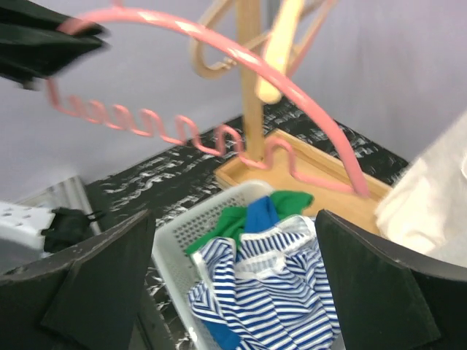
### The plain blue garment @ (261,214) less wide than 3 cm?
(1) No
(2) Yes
(1)

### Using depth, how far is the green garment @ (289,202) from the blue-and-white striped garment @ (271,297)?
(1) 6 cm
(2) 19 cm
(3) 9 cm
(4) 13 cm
(2)

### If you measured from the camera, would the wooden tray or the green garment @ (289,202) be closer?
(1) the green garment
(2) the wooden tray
(1)

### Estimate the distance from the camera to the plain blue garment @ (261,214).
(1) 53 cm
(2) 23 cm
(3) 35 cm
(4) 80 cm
(1)

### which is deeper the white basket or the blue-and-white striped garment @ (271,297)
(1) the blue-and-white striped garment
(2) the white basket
(2)

